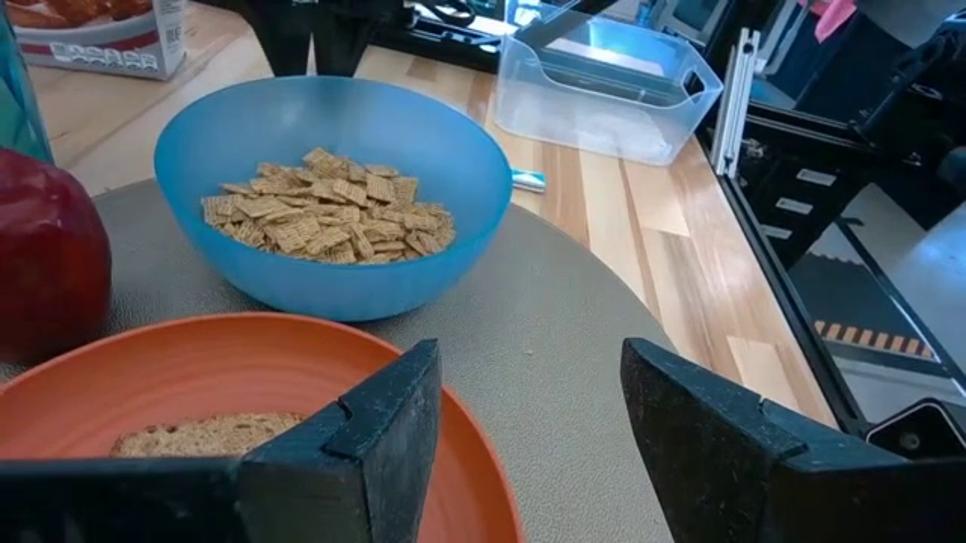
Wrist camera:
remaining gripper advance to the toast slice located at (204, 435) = 0.057 m
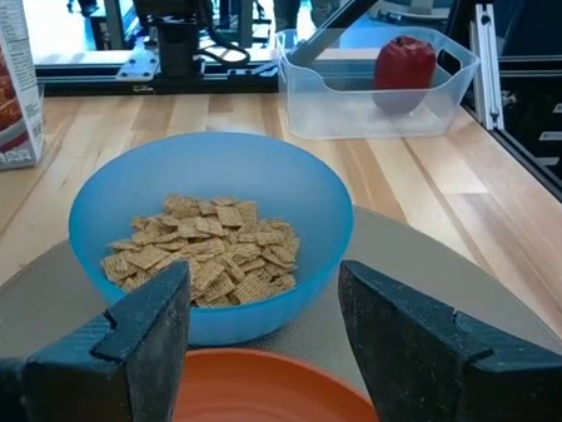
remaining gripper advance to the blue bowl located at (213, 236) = 0.162 m
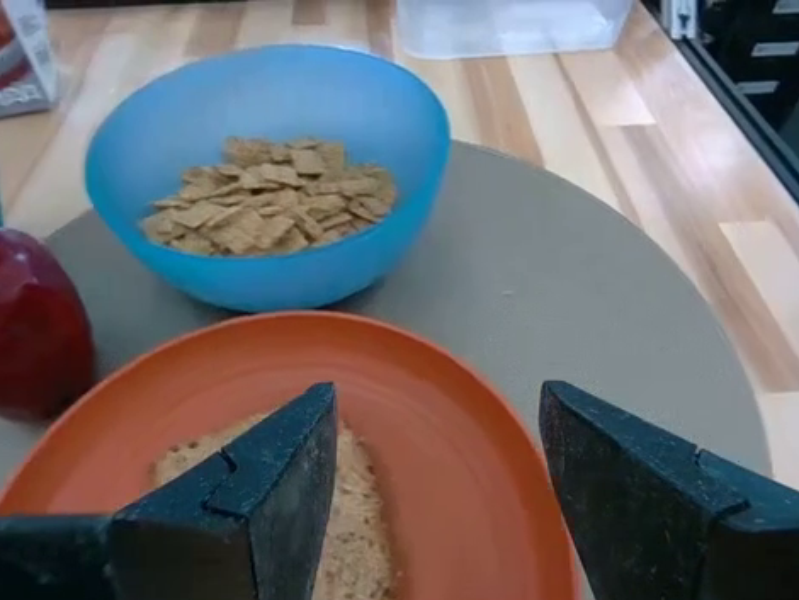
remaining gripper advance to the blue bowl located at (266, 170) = 0.209 m
